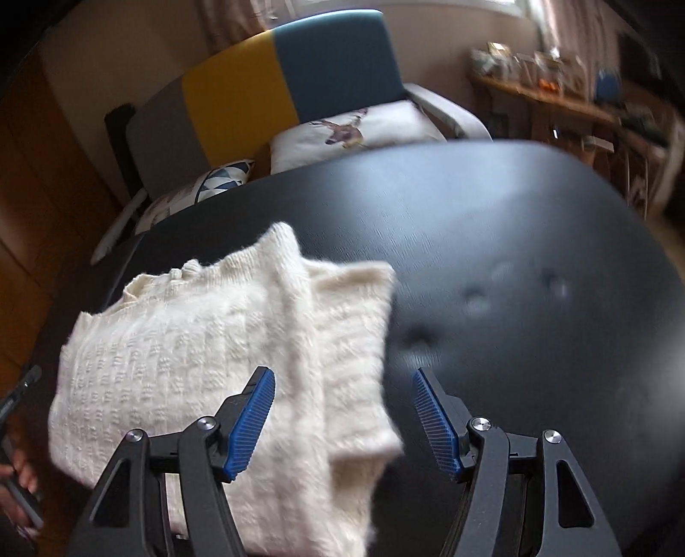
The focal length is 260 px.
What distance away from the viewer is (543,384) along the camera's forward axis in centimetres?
14.1

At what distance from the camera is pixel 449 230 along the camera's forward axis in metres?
0.24

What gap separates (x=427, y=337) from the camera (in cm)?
19.0

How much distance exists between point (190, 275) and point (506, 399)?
32.4 cm

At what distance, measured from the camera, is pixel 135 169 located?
801 mm

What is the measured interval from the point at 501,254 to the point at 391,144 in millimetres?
523

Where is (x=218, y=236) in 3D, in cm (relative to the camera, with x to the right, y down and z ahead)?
(-17.9, -9.2, 34.8)

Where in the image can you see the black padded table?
(513,239)

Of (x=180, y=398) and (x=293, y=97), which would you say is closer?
(x=180, y=398)

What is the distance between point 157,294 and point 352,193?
0.28m

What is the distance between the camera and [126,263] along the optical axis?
421mm

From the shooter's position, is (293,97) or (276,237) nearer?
(276,237)

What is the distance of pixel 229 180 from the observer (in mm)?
723

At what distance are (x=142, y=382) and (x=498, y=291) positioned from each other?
1.040 ft

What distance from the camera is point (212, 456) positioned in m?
0.06

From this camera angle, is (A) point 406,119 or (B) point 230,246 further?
(A) point 406,119

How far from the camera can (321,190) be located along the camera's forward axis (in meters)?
0.34

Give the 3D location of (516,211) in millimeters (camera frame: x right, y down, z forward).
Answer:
(199, -101, 239)
